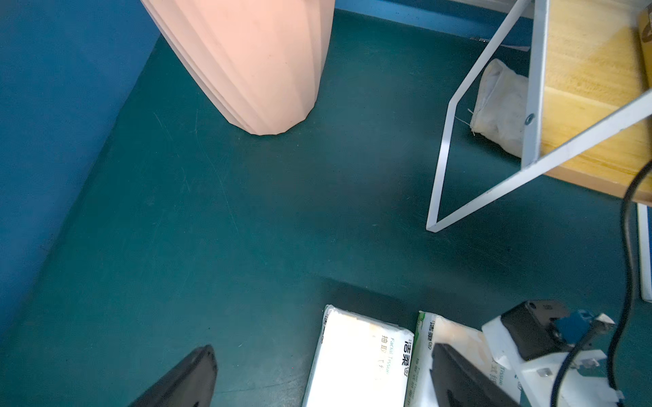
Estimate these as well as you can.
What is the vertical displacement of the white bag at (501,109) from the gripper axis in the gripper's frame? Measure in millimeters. 65 millimeters up
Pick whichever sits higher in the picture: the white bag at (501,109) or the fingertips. the white bag at (501,109)
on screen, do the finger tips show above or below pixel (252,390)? above
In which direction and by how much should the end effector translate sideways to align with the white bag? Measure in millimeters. 253 millimeters right
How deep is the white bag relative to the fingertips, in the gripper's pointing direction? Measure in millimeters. approximately 288 millimeters
